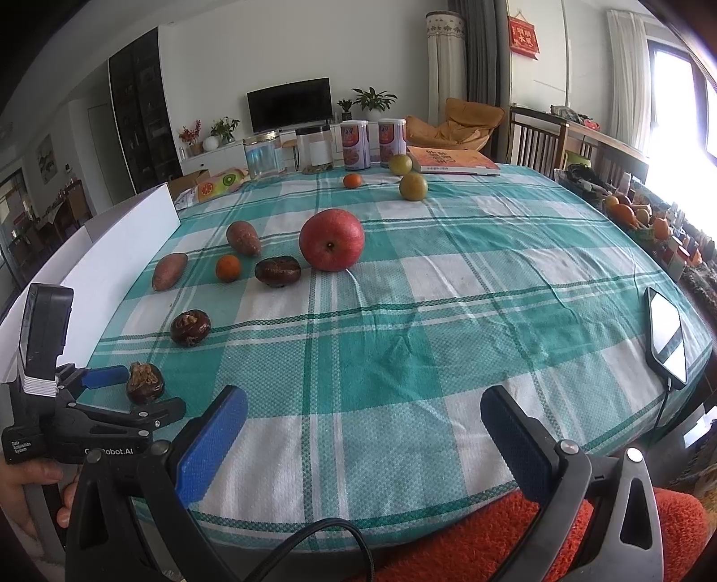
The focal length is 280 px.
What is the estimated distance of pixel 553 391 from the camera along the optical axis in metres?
0.174

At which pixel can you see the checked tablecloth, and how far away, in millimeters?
(448,305), 251 millimeters

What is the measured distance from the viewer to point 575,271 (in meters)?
0.281

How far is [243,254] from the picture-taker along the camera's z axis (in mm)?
342

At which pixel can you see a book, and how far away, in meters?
(453, 160), 0.557 meters

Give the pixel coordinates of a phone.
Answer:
(667,338)

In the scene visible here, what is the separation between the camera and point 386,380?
0.198 m

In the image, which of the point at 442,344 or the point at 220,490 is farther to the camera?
the point at 442,344

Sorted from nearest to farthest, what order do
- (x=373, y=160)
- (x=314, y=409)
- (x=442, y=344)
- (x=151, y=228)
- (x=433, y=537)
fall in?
(x=433, y=537)
(x=314, y=409)
(x=442, y=344)
(x=151, y=228)
(x=373, y=160)

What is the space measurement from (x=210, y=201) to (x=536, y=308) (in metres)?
0.666

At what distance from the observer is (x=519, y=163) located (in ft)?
6.141

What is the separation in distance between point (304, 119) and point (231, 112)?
836 mm

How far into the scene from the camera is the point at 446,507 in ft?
0.421

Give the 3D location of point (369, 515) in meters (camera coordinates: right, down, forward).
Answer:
(0.004, 0.122, 0.129)

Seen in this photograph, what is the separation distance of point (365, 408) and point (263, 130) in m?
3.115

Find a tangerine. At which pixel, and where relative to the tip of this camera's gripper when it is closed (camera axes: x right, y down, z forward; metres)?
[353, 181], offset (-0.019, -0.279, 0.358)

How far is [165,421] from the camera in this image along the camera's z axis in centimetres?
14.9

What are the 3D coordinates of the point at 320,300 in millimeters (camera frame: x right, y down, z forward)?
(-41, -8, 265)

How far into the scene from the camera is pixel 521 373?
190 millimetres

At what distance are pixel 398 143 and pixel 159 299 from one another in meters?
0.569

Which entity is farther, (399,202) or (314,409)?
(399,202)
